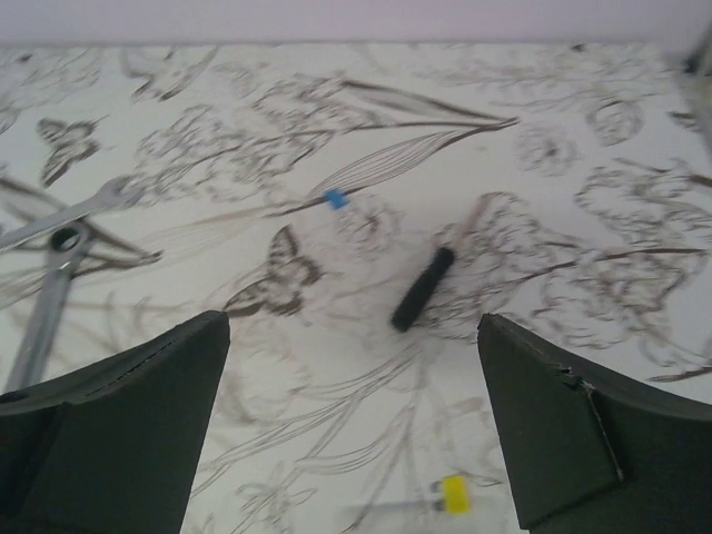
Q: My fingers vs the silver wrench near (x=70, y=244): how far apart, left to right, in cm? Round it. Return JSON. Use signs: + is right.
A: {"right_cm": -23}
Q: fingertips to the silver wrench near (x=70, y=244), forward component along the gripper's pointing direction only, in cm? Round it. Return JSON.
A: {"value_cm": 16}
